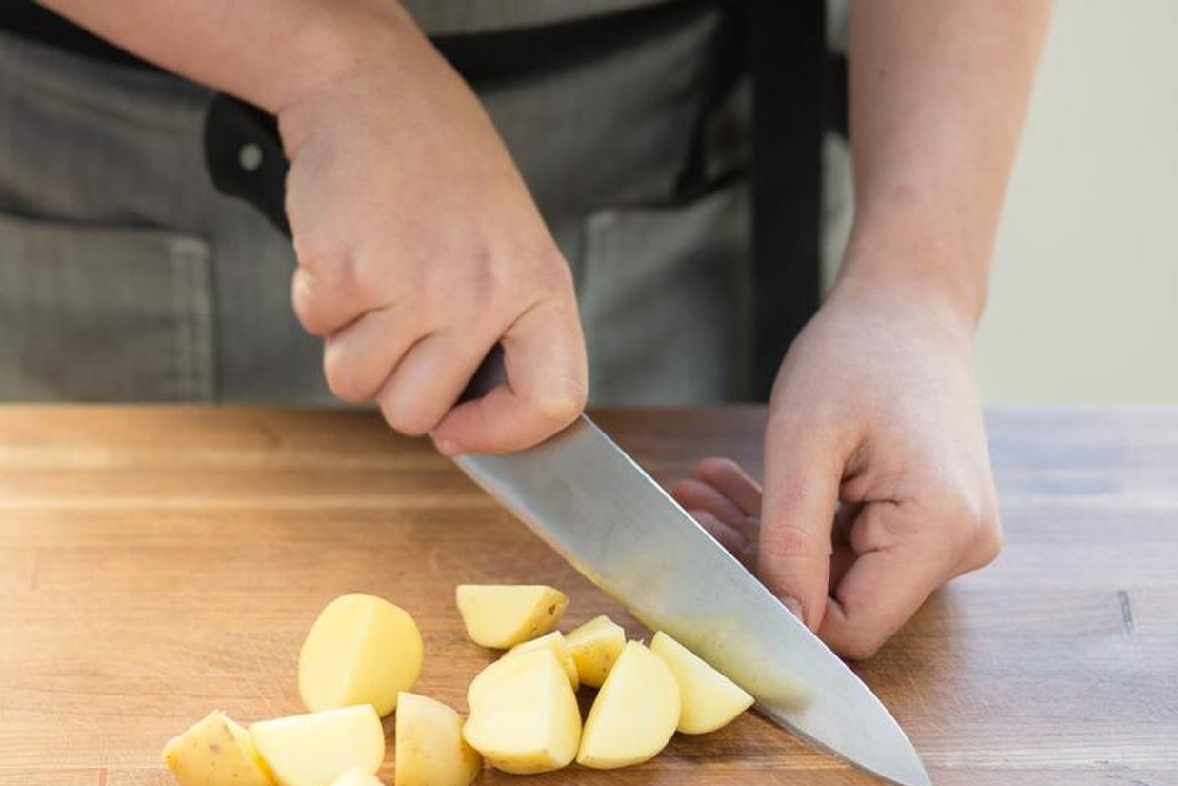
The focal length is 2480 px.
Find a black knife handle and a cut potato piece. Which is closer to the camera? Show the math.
Black knife handle: at (265, 179), depth ≈ 84.8 cm
Cut potato piece: at (320, 748), depth ≈ 74.4 cm
Comparison: 74.4 < 84.8
Closer to the camera: cut potato piece
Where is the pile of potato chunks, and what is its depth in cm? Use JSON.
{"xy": [437, 735], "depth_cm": 74.2}
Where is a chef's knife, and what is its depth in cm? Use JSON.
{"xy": [634, 534], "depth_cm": 80.1}
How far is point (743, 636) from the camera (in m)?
0.792
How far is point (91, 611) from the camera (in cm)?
82.9
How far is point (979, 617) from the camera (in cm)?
83.1
